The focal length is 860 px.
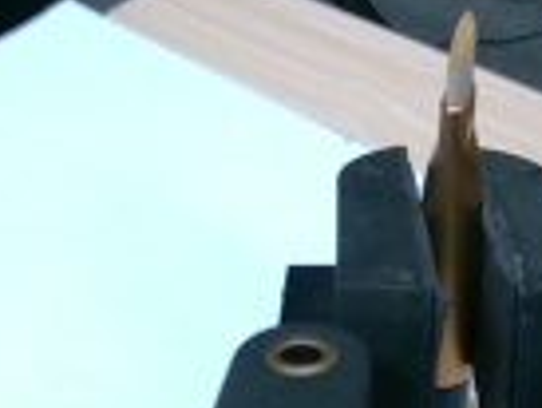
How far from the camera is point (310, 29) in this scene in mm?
487

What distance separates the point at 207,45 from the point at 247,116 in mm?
90

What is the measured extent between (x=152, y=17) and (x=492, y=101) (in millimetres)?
205

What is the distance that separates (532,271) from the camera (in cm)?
7.7

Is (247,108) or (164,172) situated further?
(247,108)

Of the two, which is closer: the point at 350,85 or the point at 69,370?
the point at 69,370

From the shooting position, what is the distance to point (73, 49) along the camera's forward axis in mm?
456

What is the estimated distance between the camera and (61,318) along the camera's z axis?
33.7 centimetres

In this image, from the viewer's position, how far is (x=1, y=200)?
383mm

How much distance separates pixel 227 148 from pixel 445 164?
303 mm

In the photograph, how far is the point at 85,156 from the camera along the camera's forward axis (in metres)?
0.399

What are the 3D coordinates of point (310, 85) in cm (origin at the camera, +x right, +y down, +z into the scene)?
(2.2, -6.3, 45.1)

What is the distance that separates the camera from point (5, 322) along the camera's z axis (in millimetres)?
337

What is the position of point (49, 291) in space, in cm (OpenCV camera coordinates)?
(-8.5, 3.4, 34.6)

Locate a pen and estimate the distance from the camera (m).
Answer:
(456, 188), 0.094 m

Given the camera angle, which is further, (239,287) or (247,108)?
(247,108)

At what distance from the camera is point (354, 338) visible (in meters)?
0.073

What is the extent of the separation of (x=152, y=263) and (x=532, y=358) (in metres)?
0.285
